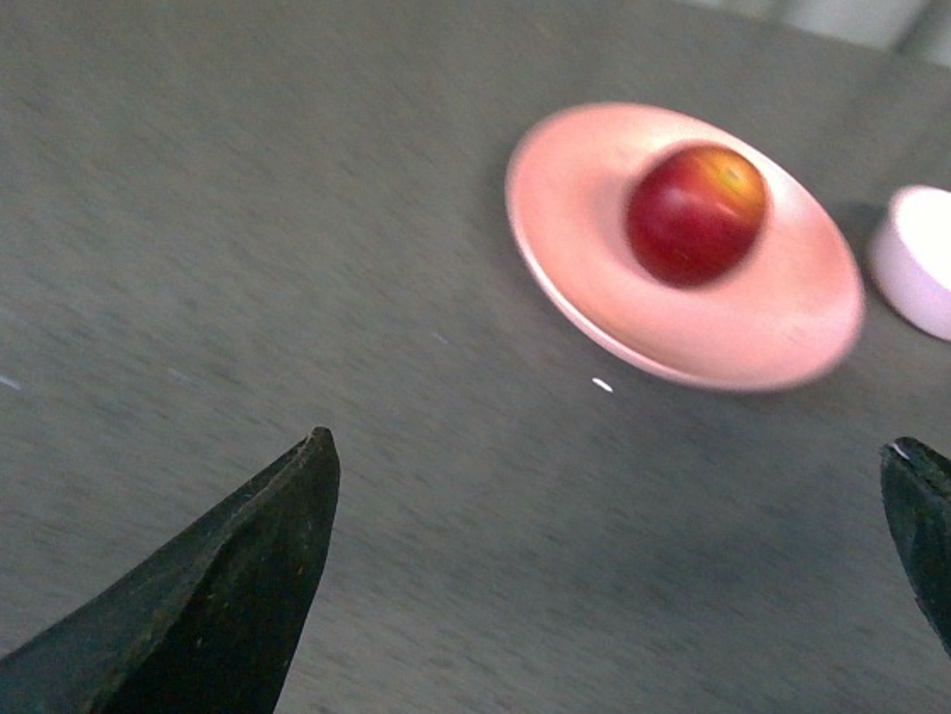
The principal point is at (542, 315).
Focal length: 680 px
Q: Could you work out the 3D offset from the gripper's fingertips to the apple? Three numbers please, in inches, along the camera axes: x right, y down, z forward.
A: 2.9, -3.1, 10.0
